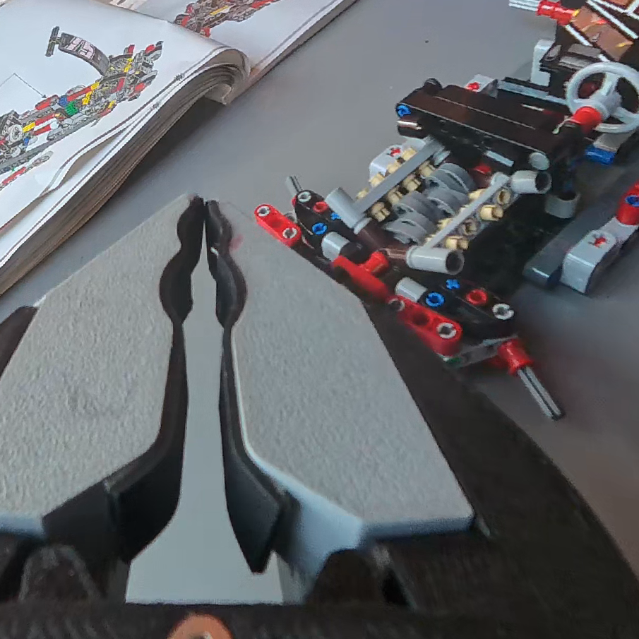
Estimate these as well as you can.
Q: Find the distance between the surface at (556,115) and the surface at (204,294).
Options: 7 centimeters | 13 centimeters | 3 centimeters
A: 13 centimeters
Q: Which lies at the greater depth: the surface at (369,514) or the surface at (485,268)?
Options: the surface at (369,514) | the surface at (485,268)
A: the surface at (485,268)
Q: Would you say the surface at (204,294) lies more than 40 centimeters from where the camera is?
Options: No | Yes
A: No
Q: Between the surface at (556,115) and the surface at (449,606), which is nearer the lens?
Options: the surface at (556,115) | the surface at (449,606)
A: the surface at (449,606)
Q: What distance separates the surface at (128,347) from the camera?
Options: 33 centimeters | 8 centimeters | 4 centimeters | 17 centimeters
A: 8 centimeters
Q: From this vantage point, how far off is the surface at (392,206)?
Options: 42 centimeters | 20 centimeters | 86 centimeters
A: 20 centimeters
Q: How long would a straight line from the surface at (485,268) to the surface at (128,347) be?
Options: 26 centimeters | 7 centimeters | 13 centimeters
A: 13 centimeters
